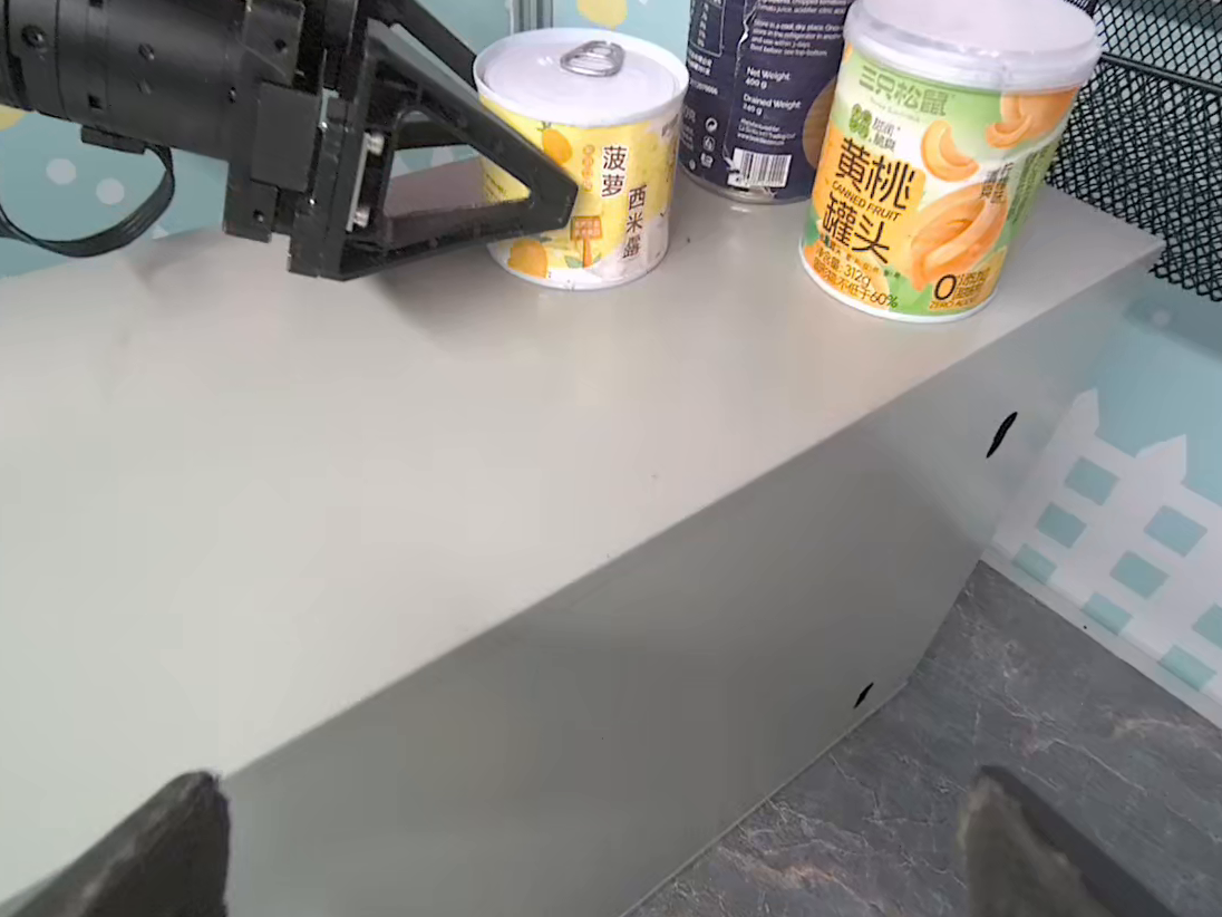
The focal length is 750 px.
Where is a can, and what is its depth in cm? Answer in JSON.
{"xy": [971, 56], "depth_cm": 21.7}
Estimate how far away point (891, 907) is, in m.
0.450
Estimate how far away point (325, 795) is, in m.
0.178
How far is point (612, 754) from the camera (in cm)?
27.4
